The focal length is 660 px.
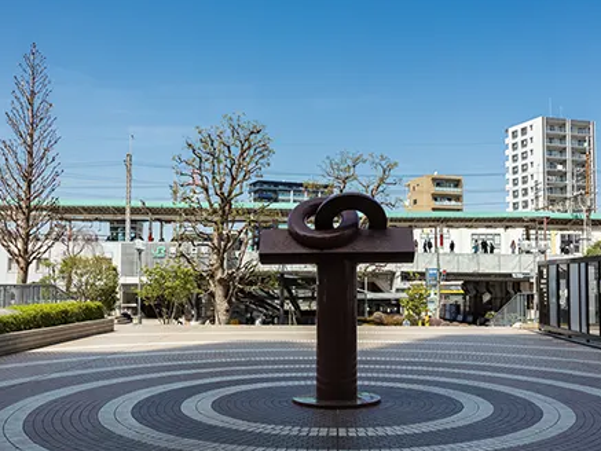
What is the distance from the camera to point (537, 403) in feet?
31.9

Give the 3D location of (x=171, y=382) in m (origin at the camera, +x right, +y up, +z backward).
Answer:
(-2.33, -2.86, -12.01)

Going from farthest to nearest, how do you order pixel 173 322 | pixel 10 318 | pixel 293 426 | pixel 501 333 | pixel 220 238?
1. pixel 173 322
2. pixel 220 238
3. pixel 501 333
4. pixel 10 318
5. pixel 293 426

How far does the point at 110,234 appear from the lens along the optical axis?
217ft

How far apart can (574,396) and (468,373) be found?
3027mm

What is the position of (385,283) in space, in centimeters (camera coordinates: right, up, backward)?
(685, -469, -5212)

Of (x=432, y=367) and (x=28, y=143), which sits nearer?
(x=432, y=367)

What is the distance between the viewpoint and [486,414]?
9001 millimetres

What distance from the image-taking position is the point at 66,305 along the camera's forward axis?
22304 millimetres

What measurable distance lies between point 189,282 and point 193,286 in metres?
0.37

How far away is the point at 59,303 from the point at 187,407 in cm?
1422

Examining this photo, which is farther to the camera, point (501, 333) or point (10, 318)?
point (501, 333)

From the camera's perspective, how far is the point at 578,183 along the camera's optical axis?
5952cm

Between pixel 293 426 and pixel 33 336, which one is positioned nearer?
pixel 293 426

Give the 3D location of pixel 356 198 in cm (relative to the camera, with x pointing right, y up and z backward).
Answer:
(82, 38, -948)

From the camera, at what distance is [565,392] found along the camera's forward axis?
10.6 meters

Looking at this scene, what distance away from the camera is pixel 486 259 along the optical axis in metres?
51.3

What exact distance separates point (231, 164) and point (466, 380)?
2104cm

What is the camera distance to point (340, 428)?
27.1ft

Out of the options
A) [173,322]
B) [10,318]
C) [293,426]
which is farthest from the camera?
[173,322]

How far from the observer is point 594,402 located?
9764 millimetres

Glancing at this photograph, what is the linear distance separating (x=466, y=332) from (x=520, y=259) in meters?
29.3

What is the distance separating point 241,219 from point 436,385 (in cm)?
2677
